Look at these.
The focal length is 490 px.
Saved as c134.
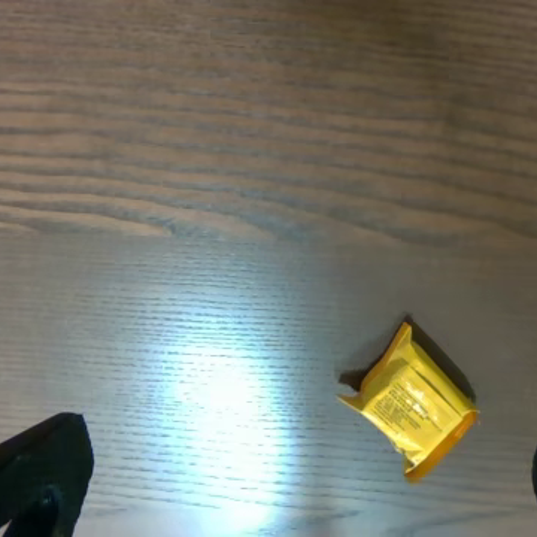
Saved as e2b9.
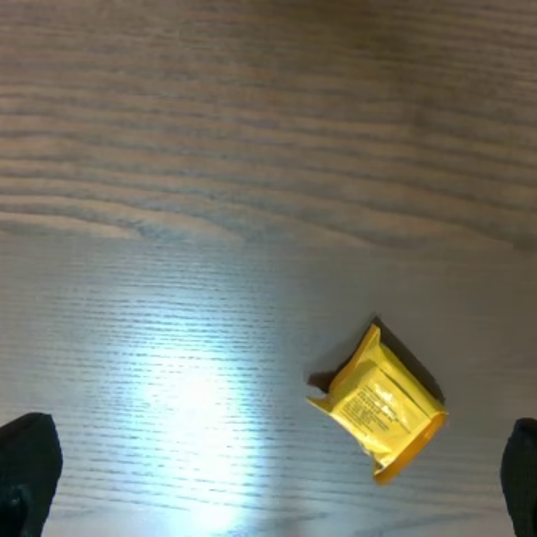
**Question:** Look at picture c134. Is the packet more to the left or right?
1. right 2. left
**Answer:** 1

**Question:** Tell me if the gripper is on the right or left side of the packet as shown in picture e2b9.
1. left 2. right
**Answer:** 1

